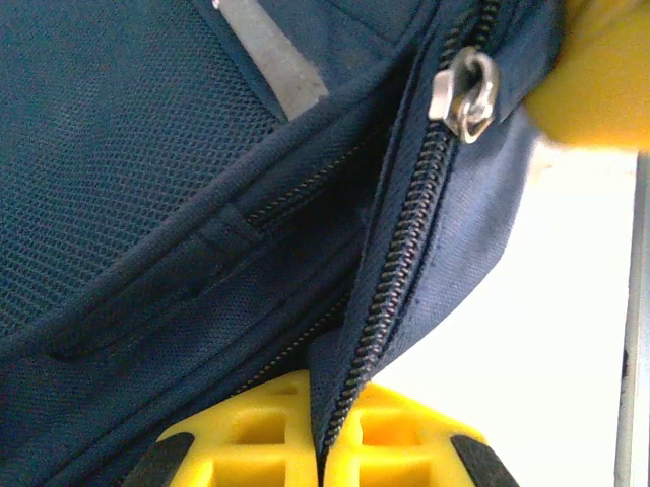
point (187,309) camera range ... 0.09 m.
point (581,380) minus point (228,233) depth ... 0.11 m.
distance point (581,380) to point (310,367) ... 0.18 m.
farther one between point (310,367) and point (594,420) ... Point (594,420).
